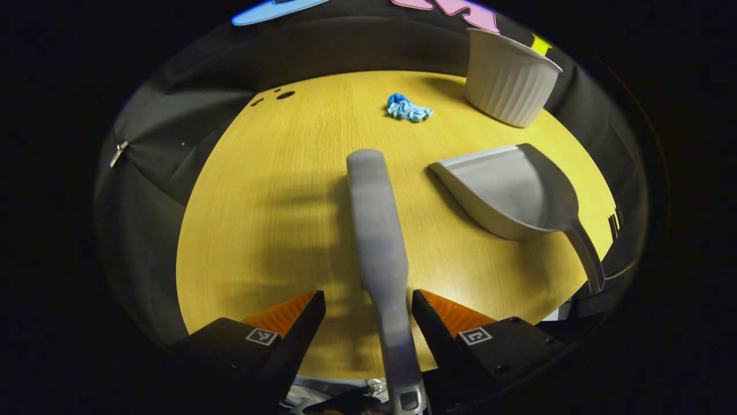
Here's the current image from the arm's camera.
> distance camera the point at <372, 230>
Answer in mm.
127
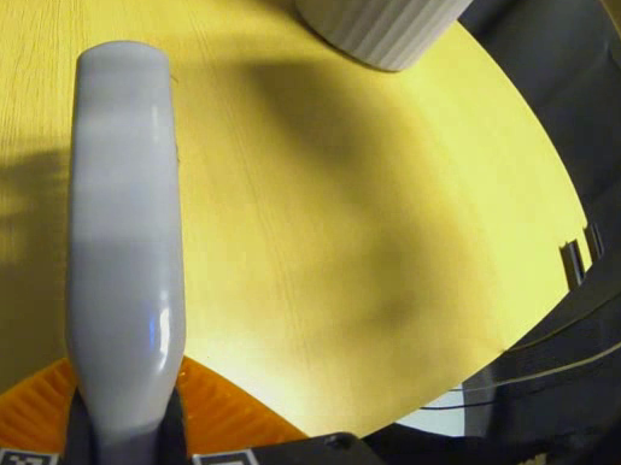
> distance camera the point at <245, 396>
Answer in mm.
117
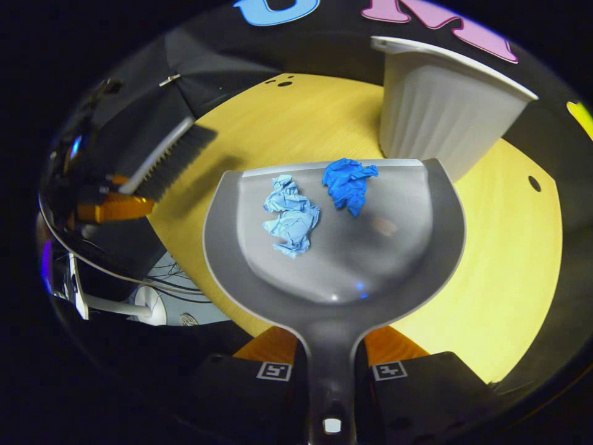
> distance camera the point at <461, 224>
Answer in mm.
104
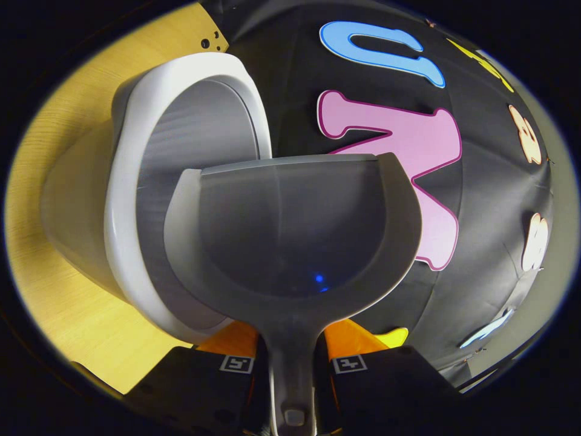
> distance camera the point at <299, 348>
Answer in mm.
81
